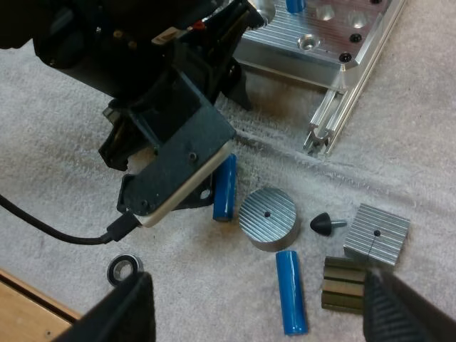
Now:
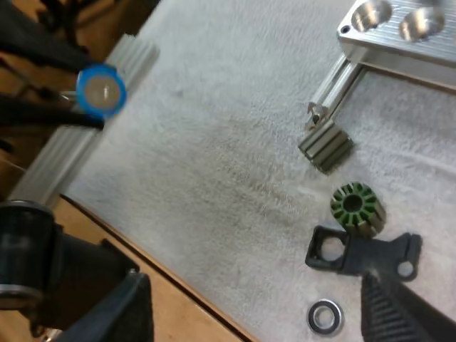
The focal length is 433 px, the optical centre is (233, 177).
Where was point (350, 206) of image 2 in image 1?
hidden
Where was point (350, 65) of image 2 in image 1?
hidden
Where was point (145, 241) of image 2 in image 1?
out of view
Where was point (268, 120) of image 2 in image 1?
[79, 92]
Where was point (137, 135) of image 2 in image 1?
out of view
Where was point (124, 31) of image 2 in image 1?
out of view
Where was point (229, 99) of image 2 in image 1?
[39, 72]
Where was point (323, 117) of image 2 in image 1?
hidden
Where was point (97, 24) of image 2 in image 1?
out of view
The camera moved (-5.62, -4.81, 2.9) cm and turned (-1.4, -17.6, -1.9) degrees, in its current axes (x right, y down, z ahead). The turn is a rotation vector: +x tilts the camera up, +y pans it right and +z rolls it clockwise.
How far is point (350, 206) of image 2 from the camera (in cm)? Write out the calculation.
Same point in image 1: hidden, so can't triangulate
Depth ≈ 38.0 cm
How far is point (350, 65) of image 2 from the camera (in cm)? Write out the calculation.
Same point in image 1: hidden, so can't triangulate
Depth ≈ 45.7 cm
